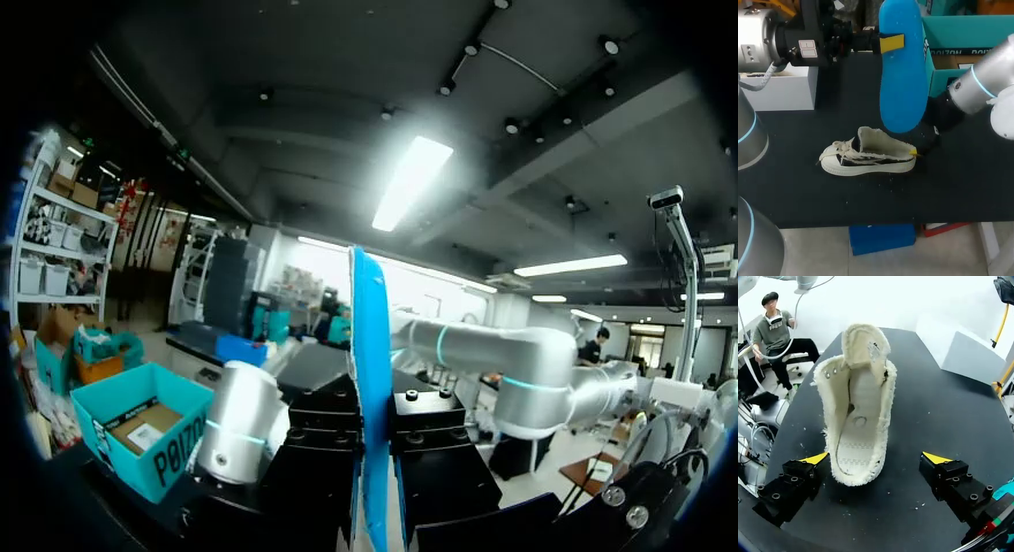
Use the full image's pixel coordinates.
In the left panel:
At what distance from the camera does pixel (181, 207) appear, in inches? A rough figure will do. Estimated at 124 in.
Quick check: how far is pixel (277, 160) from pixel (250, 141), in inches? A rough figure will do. Approximately 21 in.
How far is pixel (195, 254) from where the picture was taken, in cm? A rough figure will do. The depth is 330 cm.
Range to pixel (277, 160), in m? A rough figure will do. It's roughly 3.08 m from the lens.
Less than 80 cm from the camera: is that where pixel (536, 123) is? no
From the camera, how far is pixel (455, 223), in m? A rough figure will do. 3.24 m.
